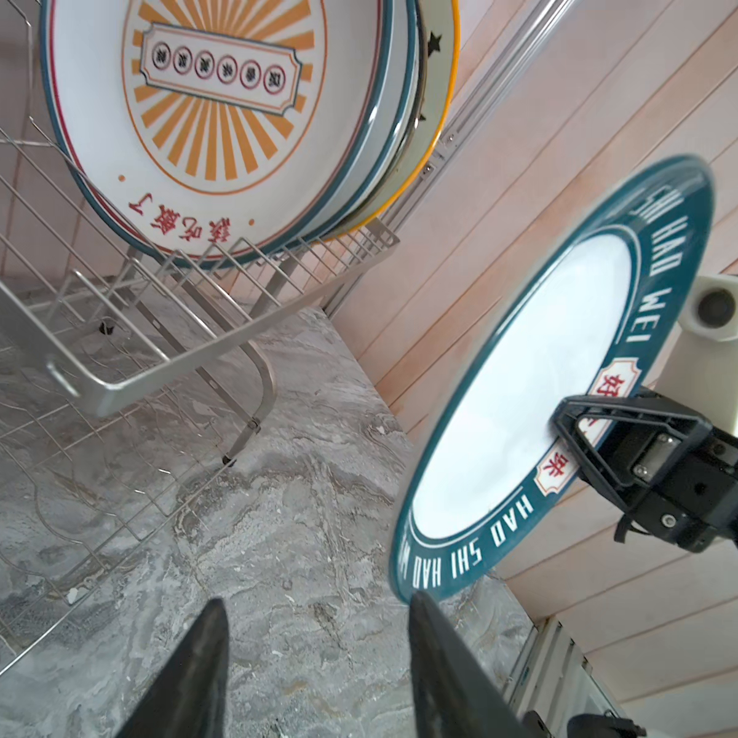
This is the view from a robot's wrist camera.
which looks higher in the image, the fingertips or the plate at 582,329 The plate at 582,329
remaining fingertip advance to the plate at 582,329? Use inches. 4.9 inches
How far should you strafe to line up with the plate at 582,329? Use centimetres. 12.6 centimetres right
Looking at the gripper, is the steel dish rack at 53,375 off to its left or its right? Left
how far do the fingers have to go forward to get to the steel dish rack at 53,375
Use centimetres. 2.8 centimetres
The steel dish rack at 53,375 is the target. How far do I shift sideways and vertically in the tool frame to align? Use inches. 2.5 inches left, 1.7 inches up
